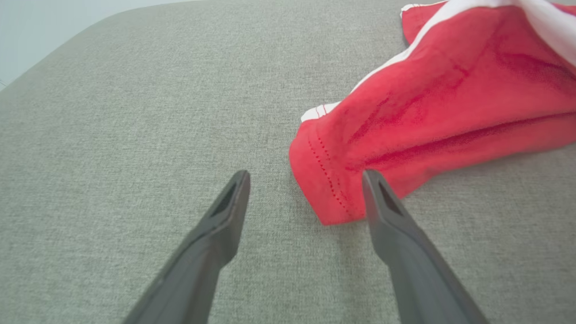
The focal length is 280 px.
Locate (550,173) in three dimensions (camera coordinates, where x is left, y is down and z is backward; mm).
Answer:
(-156, 6, -151)

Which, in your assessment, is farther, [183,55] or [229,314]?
[183,55]

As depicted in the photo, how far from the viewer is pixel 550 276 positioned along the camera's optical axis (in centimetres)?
12.1

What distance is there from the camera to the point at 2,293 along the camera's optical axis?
14.1cm

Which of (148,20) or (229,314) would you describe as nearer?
(229,314)

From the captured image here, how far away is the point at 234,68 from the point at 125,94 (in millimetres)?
92

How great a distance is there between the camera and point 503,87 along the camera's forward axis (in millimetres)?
152

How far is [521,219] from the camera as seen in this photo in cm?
13.8

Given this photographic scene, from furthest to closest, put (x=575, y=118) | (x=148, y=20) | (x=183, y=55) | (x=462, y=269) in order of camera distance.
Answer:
1. (x=148, y=20)
2. (x=183, y=55)
3. (x=575, y=118)
4. (x=462, y=269)

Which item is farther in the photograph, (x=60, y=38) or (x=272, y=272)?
(x=60, y=38)

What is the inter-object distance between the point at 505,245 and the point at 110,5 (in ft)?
2.496

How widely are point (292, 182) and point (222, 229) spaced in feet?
0.278

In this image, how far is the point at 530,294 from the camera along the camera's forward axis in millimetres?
118

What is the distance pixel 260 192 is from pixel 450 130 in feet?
0.359

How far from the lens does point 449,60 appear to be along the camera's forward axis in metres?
0.145

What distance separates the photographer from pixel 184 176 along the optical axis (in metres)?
0.175

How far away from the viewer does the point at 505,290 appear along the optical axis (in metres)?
0.120

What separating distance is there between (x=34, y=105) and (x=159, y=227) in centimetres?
19.5

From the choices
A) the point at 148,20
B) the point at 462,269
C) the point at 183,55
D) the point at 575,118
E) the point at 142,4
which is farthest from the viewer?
the point at 142,4

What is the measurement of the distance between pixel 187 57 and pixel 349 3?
20.6 centimetres

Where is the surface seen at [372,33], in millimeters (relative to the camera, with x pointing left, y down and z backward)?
(-81, -124, -265)

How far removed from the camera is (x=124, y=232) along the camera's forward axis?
0.157m

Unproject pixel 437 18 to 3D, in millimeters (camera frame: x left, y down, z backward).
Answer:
(-84, -81, -151)
